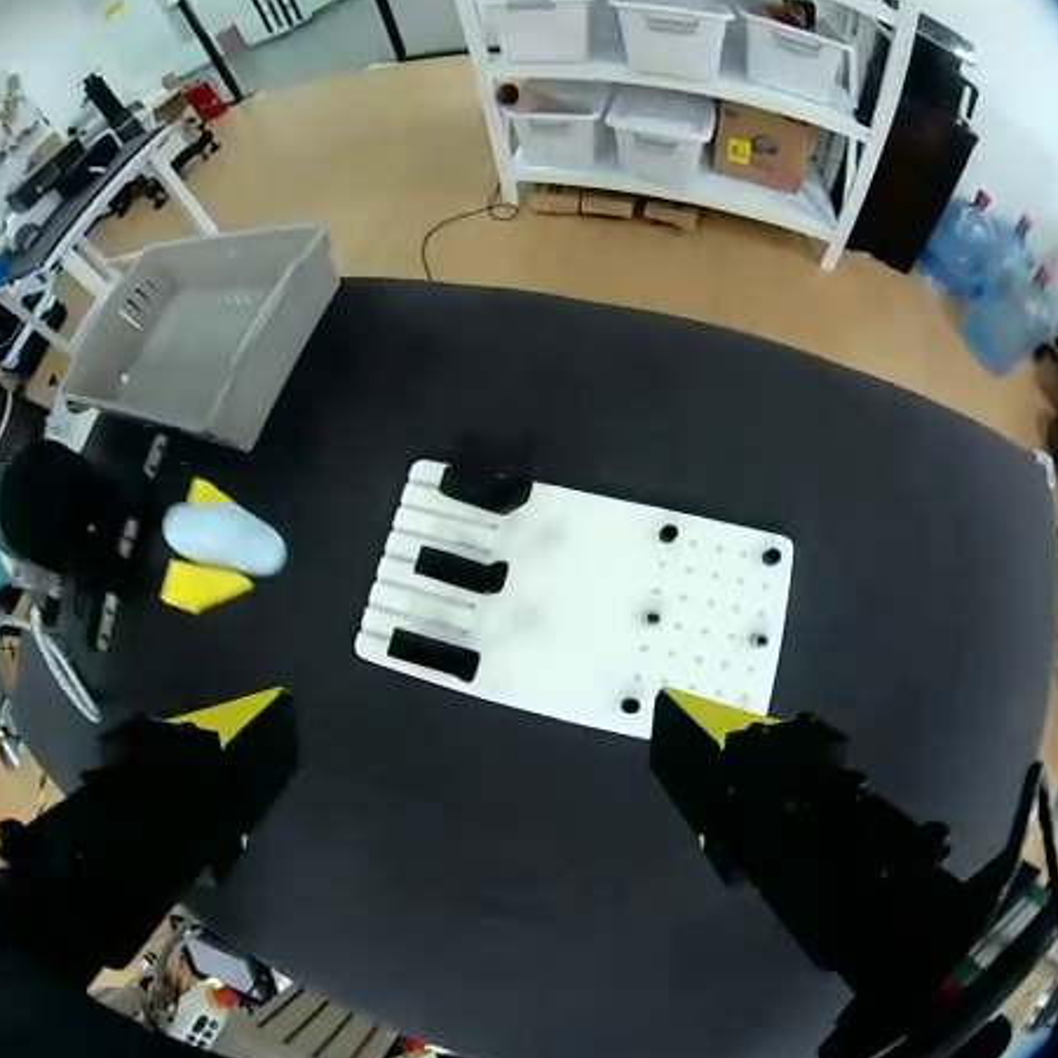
dist the box near (200, 329) to the board near (592, 589)	0.55 m
the board width across	0.16 m
depth order the box vs the board - farther	The box
depth reading for the case	0.19 m
